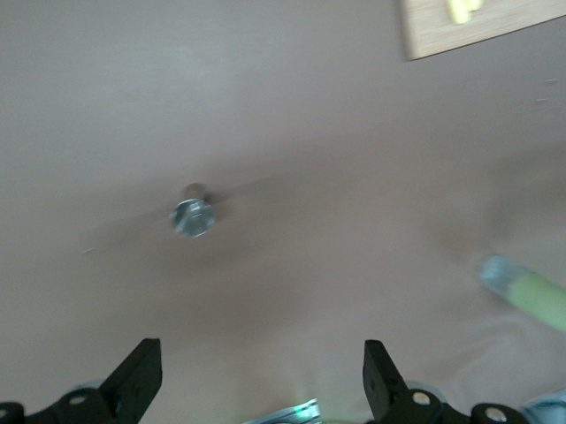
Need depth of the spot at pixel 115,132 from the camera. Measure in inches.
Somewhere near 18.8 in.
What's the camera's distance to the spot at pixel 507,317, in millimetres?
759 mm.
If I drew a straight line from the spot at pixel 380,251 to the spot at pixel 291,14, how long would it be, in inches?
Roughly 16.5 in.
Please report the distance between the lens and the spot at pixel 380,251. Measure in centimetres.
I'd say 63.4 cm.
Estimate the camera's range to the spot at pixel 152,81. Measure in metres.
0.471 m.
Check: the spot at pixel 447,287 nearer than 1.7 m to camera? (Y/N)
Y
